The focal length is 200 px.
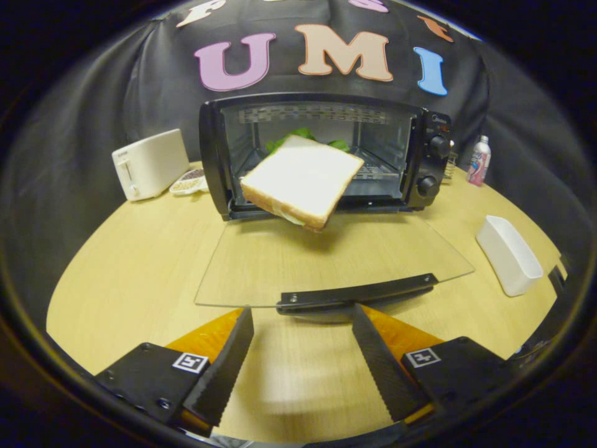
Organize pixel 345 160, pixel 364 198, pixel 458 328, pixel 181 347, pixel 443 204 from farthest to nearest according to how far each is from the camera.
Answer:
pixel 443 204
pixel 364 198
pixel 345 160
pixel 458 328
pixel 181 347

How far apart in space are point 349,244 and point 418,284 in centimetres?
12.1

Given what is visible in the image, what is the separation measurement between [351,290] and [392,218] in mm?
217

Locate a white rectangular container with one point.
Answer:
[509,255]

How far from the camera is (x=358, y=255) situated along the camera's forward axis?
23.5cm

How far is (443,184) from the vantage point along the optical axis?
449mm

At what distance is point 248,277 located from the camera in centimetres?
20.4

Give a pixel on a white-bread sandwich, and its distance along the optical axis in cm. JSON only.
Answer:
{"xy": [301, 179], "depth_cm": 21.2}

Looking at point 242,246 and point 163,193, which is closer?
point 242,246

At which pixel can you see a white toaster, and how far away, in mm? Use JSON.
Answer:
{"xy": [149, 163], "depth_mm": 363}

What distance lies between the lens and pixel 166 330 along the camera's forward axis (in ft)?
0.455

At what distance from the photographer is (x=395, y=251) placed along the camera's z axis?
0.787ft

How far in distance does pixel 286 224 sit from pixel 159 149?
0.401 metres

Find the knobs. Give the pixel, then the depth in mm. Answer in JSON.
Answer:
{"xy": [438, 146], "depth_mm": 221}

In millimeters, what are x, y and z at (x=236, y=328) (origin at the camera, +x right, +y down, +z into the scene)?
(-38, 71, 102)

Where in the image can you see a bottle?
[479,162]

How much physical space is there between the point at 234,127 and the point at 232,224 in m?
0.163

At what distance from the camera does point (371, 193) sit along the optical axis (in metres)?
0.305

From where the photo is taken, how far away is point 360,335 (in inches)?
4.38

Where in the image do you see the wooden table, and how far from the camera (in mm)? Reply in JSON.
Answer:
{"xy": [137, 267], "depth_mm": 209}

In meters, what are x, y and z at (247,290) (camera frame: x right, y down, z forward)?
(-0.052, 0.076, 0.189)

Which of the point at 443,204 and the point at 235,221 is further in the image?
the point at 443,204

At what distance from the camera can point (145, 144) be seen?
329 mm
